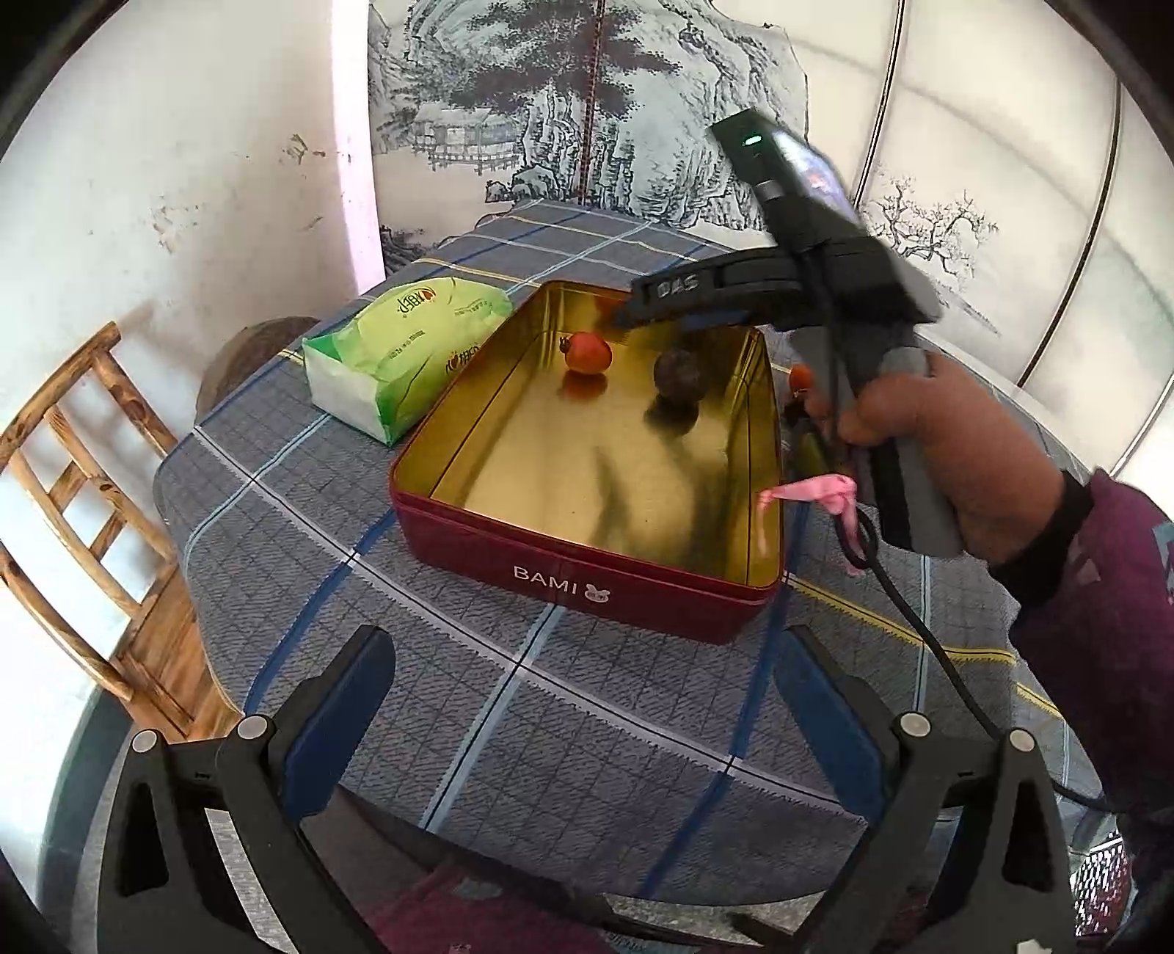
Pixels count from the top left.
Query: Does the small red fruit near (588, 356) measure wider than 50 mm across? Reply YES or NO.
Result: NO
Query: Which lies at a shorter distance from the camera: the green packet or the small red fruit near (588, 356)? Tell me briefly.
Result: The green packet, it seems.
